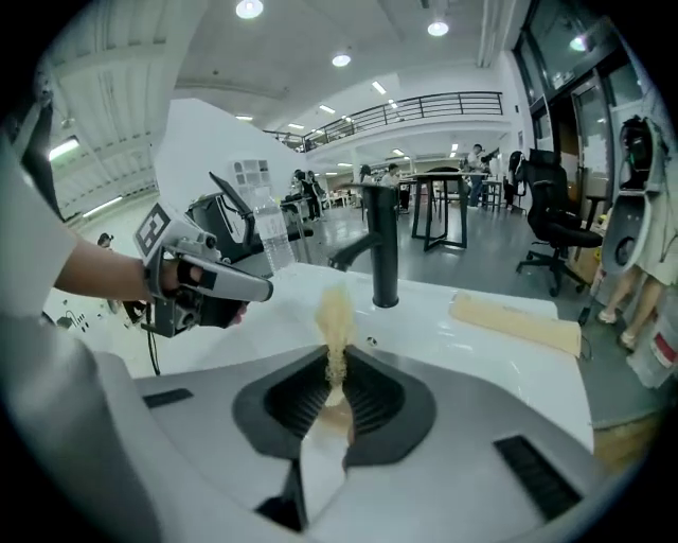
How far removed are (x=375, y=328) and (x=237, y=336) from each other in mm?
242

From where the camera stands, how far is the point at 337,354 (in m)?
0.094

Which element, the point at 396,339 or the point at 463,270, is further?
the point at 463,270

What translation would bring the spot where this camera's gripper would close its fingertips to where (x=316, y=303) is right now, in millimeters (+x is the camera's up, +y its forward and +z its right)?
(-18, 194, -40)

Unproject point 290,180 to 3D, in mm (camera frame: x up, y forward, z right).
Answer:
(2557, 4294, -1475)

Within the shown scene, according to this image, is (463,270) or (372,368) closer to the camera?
(372,368)

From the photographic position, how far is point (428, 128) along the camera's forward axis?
11.621 feet

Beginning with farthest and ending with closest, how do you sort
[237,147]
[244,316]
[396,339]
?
[237,147]
[244,316]
[396,339]

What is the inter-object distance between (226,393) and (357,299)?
0.252 metres

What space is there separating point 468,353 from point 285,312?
0.997 feet

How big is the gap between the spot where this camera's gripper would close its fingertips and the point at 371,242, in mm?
123

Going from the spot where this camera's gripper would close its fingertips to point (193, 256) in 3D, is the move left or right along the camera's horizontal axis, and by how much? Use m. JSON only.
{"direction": "left", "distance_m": 0.155}

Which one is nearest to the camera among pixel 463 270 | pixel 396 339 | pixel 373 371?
pixel 373 371

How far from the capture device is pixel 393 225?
0.636ft

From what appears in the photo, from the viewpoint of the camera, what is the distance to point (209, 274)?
13.7cm

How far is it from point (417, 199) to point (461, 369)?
187.4cm

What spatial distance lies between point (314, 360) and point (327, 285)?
0.829ft

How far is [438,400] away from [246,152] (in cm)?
469.2

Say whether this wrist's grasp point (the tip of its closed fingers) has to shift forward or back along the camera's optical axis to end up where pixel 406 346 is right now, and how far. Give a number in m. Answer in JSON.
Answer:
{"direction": "forward", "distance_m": 0.087}

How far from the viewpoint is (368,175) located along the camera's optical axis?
2.933 m

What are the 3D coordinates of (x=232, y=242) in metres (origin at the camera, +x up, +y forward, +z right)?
(0.374, 2.153, -1.650)

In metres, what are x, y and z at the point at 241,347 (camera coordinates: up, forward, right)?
(-0.135, 0.226, -0.167)

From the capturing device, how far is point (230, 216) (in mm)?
2054

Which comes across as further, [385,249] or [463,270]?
[463,270]

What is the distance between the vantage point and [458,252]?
1397 millimetres

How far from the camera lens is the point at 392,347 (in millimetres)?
200

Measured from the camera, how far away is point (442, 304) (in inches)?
8.72
